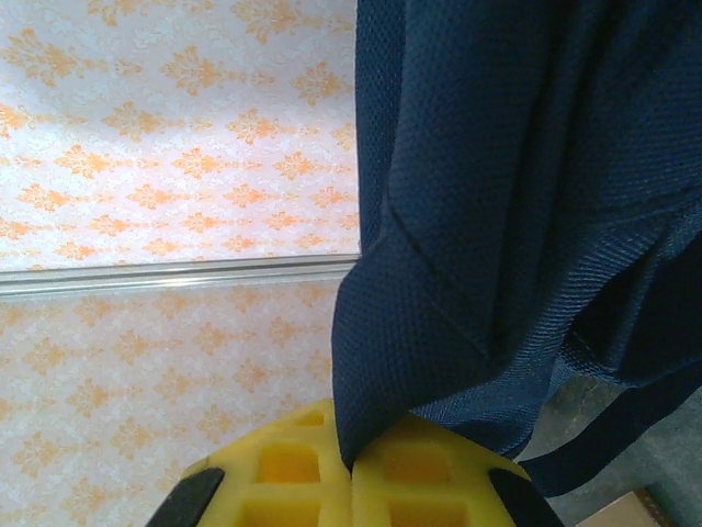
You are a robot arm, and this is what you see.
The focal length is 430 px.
**Question:** What's the camera's distance to the surface at (298, 439)? (in centimetres) Roughly is fine. Return JSON.
**Answer:** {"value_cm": 7}

**Question:** What's the camera's distance to the surface at (116, 361)? (in centimetres) Roughly is fine. Return JSON.
**Answer:** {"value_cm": 68}

**Question:** What's the camera's distance to the surface at (303, 309)? (in centimetres) Roughly is fine. Return JSON.
**Answer:** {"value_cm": 81}

**Question:** What's the camera's distance to the surface at (400, 194)? (in centimetres) Roughly is fine. Return JSON.
**Answer:** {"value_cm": 6}

**Question:** What's the camera's distance to the surface at (454, 435)? (in centimetres) Roughly is fine. Return JSON.
**Answer:** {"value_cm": 7}

**Question:** What's the camera's distance to the surface at (400, 165)? (in centimetres) Roughly is fine. Return JSON.
**Answer:** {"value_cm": 6}

**Question:** distance from camera to the surface at (102, 43)? (in centimetres) Roughly is fine. Return JSON.
**Answer:** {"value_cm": 36}

**Question:** Compute the norm of the vector from the surface at (454, 435) to the surface at (400, 165). (in centimetres) Roughly is fine. Return JSON.
**Answer:** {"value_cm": 5}

